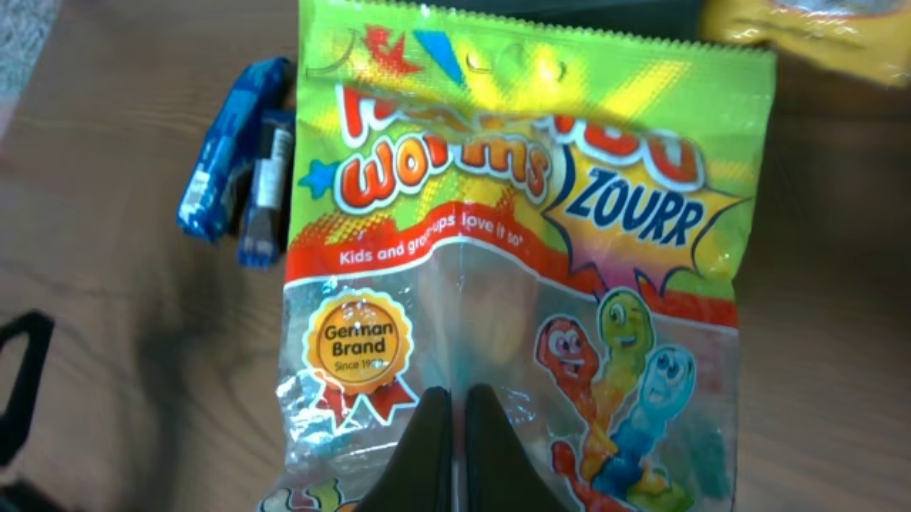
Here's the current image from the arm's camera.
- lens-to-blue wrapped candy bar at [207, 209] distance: 392 mm
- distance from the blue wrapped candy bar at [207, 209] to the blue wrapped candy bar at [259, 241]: 62 mm
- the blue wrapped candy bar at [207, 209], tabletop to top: 42 mm
